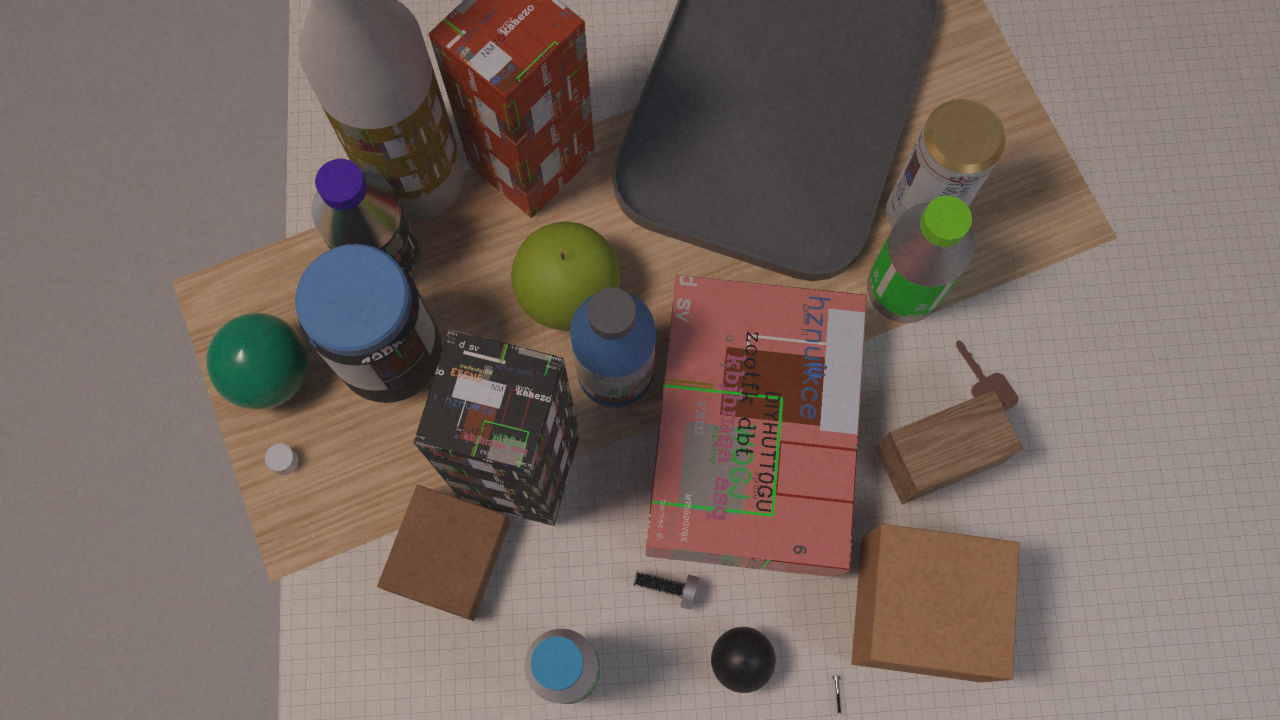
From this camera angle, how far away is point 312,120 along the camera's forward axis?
0.935 m

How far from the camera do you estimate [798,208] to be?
0.911m

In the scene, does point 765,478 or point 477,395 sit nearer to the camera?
point 477,395

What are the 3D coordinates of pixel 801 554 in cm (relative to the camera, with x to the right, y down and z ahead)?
(10.5, 12.7, 79.1)

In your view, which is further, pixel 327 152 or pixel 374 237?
pixel 327 152

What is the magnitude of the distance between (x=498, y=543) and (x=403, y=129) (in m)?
0.282

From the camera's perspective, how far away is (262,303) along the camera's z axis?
89.3 centimetres

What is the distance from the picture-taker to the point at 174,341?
1846 millimetres

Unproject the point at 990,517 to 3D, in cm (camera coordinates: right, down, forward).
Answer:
(24.6, 11.0, 85.0)

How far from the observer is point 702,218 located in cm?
90.9

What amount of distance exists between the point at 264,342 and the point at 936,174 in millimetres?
461

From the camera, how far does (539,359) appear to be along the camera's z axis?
674mm

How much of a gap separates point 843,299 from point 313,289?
1.164 feet

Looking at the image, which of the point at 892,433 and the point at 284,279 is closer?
the point at 892,433

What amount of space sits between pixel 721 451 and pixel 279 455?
308mm

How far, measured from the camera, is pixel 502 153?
0.831 metres

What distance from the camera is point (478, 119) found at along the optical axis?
809 millimetres
